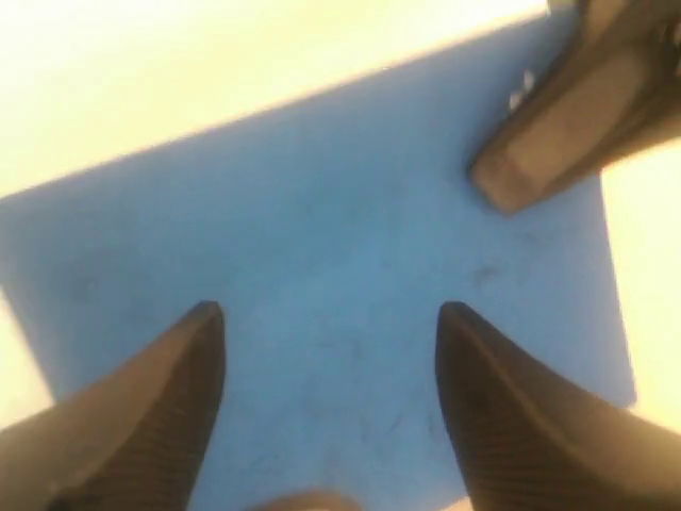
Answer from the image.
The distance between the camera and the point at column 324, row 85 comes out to 10.5 inches.
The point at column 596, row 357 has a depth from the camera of 9.1 inches.
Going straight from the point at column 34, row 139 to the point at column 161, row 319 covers 4.1 inches.
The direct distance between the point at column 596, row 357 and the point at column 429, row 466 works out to 3.5 inches.
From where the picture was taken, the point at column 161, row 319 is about 8.6 inches away.
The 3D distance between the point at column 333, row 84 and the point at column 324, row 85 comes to 0.2 inches.
